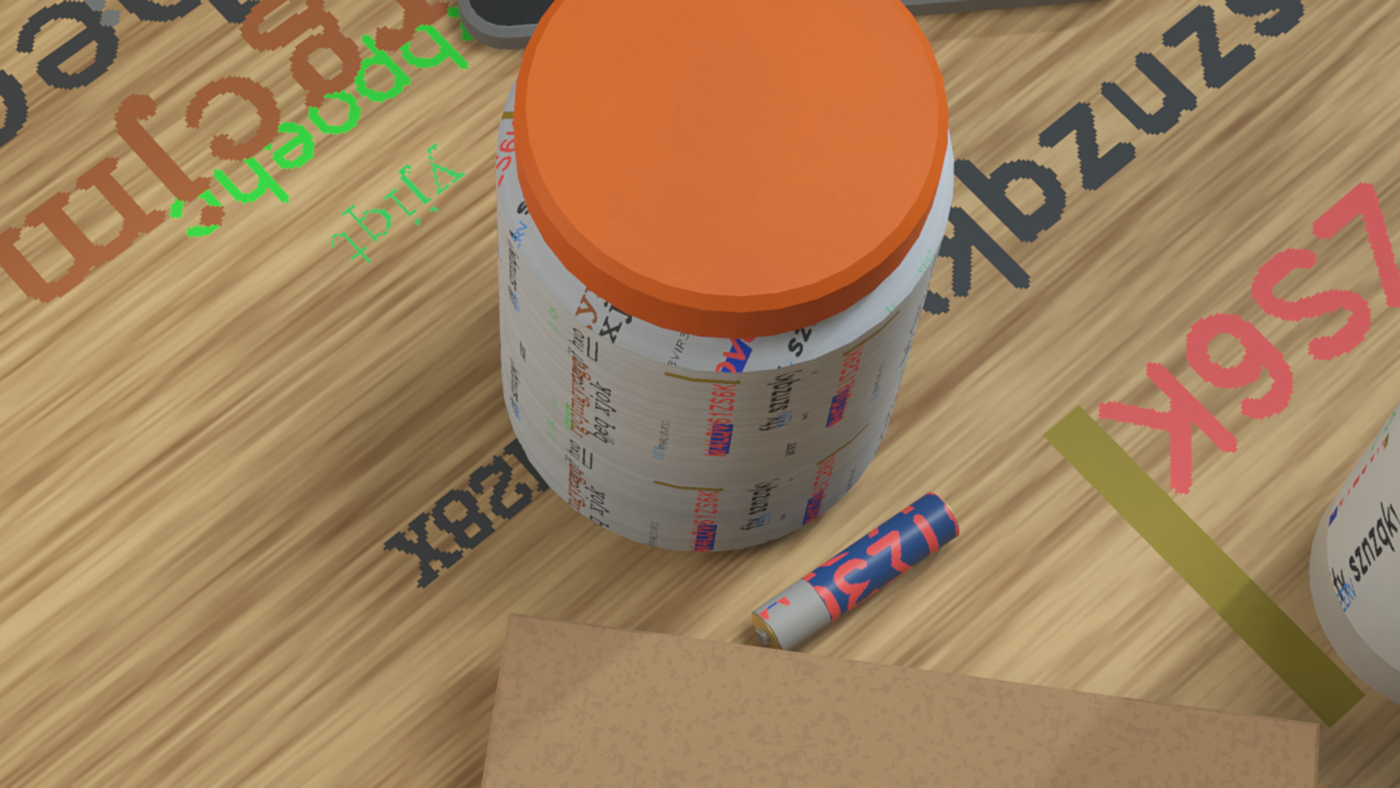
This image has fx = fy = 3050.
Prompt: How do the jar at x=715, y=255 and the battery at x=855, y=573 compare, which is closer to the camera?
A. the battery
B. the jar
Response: B. the jar

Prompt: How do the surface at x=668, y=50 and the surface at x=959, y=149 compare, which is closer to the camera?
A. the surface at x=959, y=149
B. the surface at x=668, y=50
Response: B. the surface at x=668, y=50

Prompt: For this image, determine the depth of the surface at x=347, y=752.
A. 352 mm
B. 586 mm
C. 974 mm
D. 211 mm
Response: B. 586 mm

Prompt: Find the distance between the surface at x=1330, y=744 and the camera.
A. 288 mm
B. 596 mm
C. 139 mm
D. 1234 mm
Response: B. 596 mm

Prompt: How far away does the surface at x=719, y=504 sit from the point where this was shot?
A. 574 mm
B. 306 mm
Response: A. 574 mm

